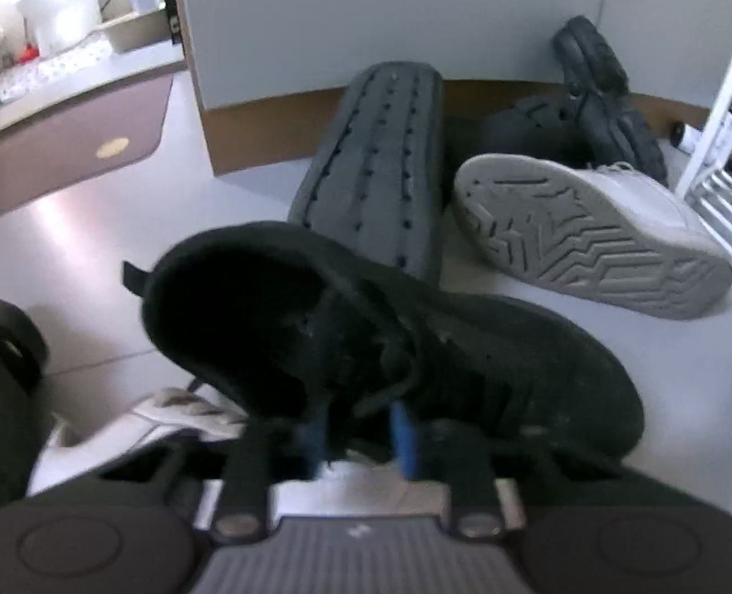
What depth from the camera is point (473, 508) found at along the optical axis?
2.38 inches

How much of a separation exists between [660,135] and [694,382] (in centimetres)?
55.8

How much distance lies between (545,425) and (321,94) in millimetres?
374

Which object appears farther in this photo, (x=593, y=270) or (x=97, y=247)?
(x=97, y=247)

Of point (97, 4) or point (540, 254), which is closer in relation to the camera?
point (540, 254)

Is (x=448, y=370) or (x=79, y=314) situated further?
(x=79, y=314)

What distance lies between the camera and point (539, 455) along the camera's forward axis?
7.8cm

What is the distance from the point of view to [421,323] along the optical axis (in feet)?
0.491

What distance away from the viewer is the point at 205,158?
1.547ft

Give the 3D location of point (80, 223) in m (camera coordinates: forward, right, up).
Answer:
(0.397, -0.338, 0.089)

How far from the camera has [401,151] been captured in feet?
0.987

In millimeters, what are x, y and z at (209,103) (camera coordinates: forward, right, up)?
(362, -158, 197)

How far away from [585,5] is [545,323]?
45.1 centimetres

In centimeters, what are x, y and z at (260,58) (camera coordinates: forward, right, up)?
(34.3, -10.1, 23.4)

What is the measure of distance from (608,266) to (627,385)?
15.6 centimetres

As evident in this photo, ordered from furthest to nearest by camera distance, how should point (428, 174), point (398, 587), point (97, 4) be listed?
point (97, 4) → point (428, 174) → point (398, 587)

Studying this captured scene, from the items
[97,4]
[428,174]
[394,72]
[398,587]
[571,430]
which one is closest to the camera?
[398,587]

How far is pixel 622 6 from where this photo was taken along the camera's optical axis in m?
0.362

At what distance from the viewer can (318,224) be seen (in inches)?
11.36

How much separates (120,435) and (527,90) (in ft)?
1.788

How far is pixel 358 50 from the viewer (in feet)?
1.194

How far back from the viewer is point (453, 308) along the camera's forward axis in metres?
0.174

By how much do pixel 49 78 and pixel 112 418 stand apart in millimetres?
1394
